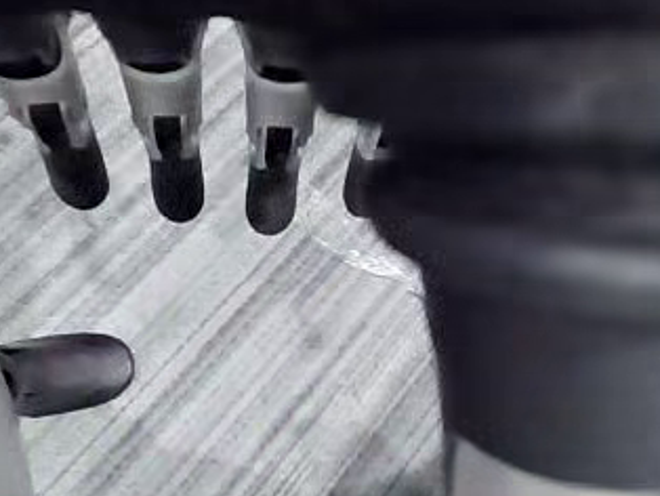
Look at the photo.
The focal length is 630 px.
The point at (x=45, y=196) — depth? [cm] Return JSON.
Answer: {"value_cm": 55.7}
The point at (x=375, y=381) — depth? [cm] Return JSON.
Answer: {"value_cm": 62.4}
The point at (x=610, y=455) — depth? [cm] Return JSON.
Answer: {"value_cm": 5.1}
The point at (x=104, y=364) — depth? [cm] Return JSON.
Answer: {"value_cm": 52.0}
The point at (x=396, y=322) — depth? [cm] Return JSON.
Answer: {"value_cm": 65.2}
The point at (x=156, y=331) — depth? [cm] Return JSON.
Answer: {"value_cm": 55.8}
